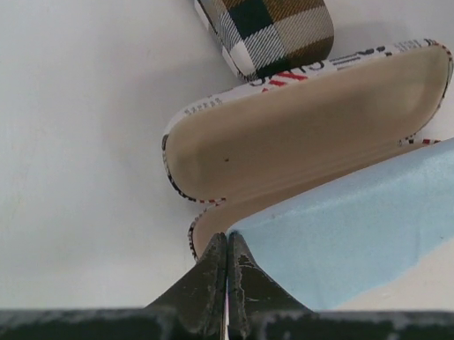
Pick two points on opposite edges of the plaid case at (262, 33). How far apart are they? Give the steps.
Real span: about 6.5 cm
Edge pixels: (213, 33), (333, 33)
Span in the image = 333 - 213 = 120 px
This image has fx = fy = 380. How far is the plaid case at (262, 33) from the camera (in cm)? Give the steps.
Distance from the camera = focal length * real span / span in the image = 380 * 6.5 / 120 = 20.6 cm
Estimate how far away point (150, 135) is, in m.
0.217
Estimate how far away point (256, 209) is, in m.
0.212
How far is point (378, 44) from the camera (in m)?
0.238
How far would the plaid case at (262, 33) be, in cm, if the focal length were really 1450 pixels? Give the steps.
Distance from the camera = focal length * real span / span in the image = 1450 * 6.5 / 120 = 78.5 cm
